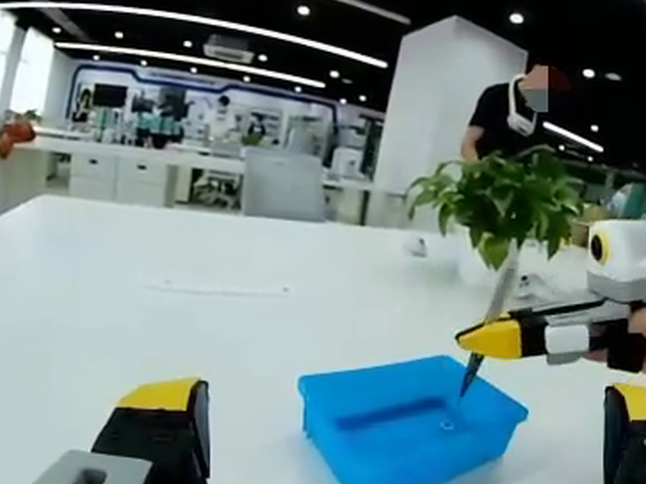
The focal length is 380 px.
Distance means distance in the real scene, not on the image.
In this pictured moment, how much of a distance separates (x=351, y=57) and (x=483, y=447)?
17.806 feet

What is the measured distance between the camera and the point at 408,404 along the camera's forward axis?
34.9 centimetres

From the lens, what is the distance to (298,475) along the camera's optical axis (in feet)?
0.832

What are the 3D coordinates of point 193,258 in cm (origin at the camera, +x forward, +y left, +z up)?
(69.6, 25.3, -3.6)

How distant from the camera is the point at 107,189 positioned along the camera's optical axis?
2260mm

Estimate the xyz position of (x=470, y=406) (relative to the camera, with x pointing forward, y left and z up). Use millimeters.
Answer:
(323, -135, -166)

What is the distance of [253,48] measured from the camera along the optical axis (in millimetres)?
4982

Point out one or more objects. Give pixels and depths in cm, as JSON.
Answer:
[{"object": "potted plant", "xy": [504, 194], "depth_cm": 66.4}, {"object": "blue container", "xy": [388, 445], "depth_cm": 29.4}]

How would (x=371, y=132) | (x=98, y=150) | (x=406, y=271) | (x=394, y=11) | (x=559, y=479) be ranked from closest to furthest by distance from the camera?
(x=559, y=479), (x=406, y=271), (x=98, y=150), (x=394, y=11), (x=371, y=132)

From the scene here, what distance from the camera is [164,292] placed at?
1.739 feet

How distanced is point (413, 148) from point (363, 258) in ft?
8.433

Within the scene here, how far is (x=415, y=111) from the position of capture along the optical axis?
3252mm

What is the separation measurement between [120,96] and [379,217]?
3891 millimetres

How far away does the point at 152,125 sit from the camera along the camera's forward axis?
15.624 ft

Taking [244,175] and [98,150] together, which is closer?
[244,175]

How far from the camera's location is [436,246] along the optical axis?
1.156 m

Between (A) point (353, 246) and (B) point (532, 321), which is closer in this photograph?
(B) point (532, 321)

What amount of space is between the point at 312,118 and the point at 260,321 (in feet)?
16.537
